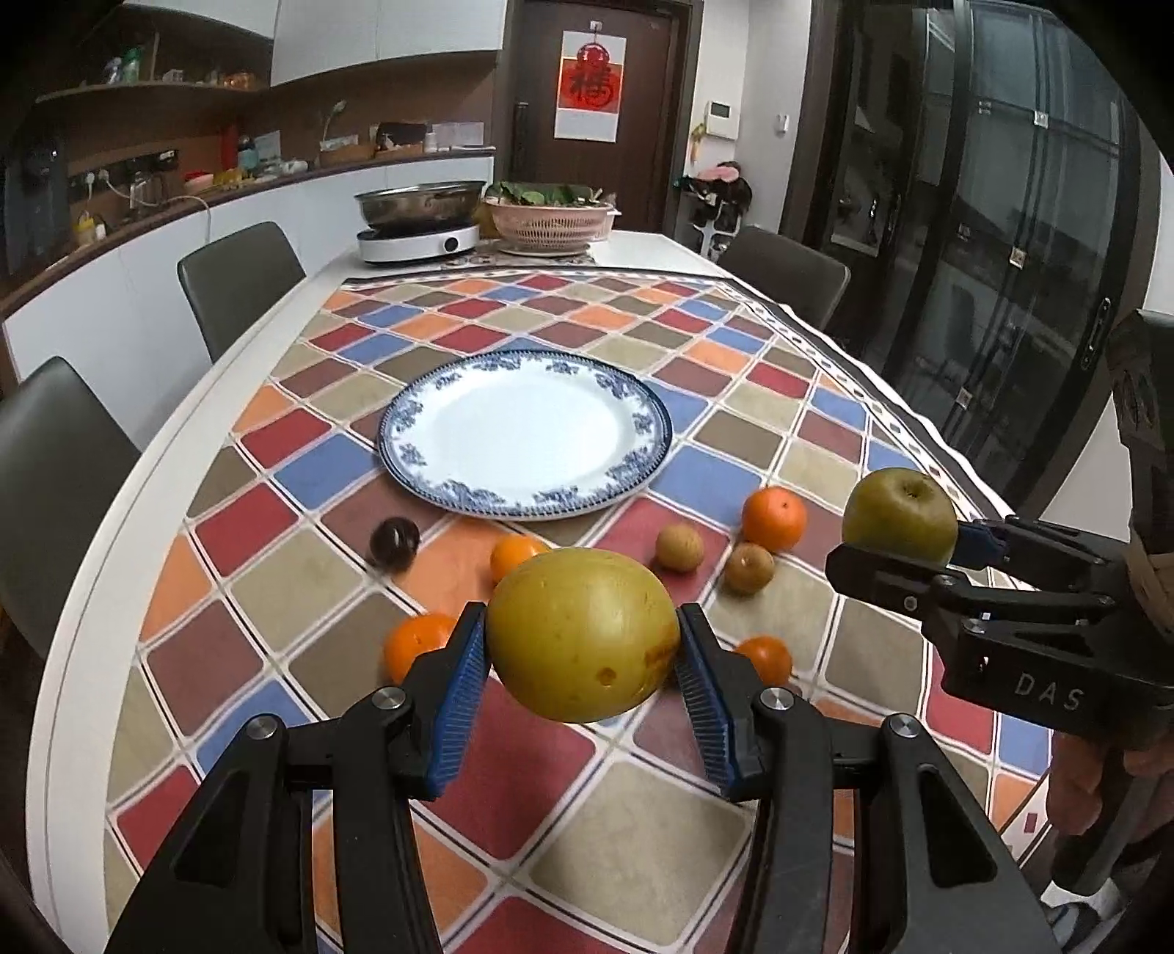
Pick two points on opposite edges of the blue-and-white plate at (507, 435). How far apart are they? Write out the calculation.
Physical span ≈ 21.3 cm
Opposite edges: (378, 435), (671, 435)
Span in the image = 671 − 378 = 293 px
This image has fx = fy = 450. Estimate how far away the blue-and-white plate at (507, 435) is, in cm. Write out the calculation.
Distance from the camera = focal length × physical span / span in the image = 450 × 21.3 / 293 = 32.7 cm
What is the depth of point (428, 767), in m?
0.062
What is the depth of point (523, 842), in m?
0.139
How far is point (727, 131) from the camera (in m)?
1.680
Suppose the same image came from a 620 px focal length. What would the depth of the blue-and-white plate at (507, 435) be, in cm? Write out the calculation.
Distance from the camera = focal length × physical span / span in the image = 620 × 21.3 / 293 = 45.1 cm
